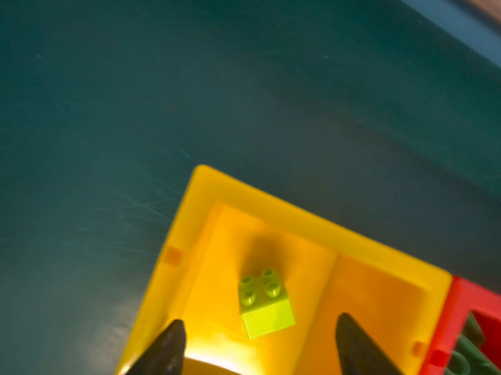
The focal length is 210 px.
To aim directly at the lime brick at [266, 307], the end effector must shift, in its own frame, down.
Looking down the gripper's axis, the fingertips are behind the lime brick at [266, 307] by 2.3 cm.
